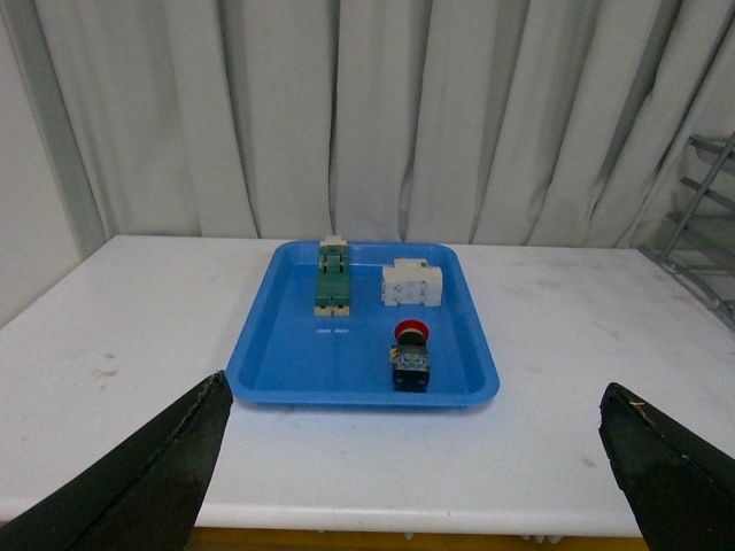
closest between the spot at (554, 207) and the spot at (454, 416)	the spot at (454, 416)
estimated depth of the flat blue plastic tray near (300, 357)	51 centimetres
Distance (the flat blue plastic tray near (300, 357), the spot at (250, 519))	19 centimetres
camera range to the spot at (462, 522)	36 centimetres
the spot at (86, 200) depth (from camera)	70 centimetres
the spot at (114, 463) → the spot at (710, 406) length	56 centimetres
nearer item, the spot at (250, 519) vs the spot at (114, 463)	the spot at (114, 463)
